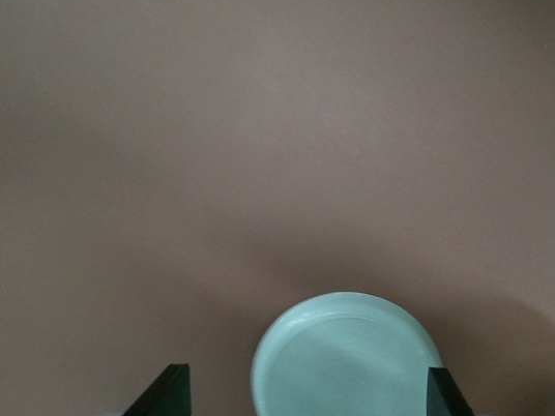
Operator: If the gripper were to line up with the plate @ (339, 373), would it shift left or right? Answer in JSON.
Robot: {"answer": "right"}
